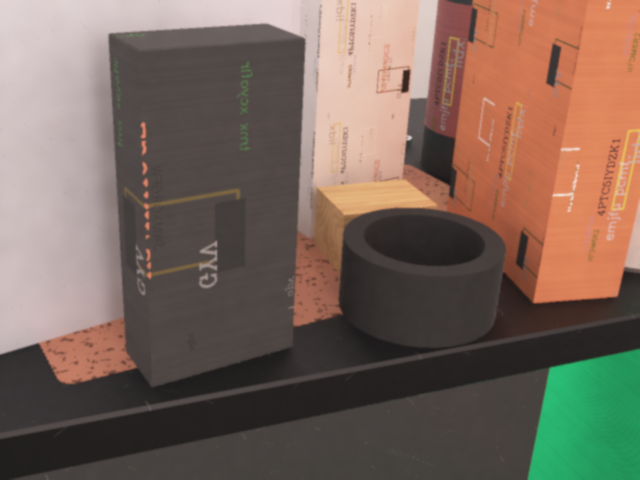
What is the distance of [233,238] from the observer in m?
0.435

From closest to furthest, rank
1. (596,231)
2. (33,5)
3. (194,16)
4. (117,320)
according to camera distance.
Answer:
(33,5), (194,16), (117,320), (596,231)

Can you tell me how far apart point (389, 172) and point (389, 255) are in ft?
0.351

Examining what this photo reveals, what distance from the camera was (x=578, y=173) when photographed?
1.692ft

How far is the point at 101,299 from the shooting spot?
0.494 m

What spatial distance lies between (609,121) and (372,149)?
18.4cm

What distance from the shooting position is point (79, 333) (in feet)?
1.607

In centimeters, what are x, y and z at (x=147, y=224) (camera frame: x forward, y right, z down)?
(40.4, -8.4, -0.8)

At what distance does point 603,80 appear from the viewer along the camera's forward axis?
492 mm

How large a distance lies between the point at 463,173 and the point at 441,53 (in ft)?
0.446

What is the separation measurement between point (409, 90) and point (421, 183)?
133 millimetres

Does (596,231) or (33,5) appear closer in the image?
(33,5)

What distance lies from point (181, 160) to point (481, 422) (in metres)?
1.305

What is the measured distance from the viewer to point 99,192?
46.7cm

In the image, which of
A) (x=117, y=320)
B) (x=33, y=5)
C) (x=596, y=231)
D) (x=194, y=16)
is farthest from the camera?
(x=596, y=231)

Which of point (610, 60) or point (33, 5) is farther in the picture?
point (610, 60)

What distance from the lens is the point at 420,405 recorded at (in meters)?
1.629

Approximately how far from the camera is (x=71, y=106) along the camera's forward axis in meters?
0.439

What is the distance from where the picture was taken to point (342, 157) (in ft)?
2.015

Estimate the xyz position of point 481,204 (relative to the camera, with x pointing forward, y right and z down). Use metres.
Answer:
(0.621, 0.121, -0.026)

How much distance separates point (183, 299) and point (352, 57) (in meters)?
0.240

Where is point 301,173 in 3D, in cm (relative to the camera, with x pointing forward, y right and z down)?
(61.5, -1.4, -4.9)

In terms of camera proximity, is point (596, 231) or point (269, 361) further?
point (596, 231)
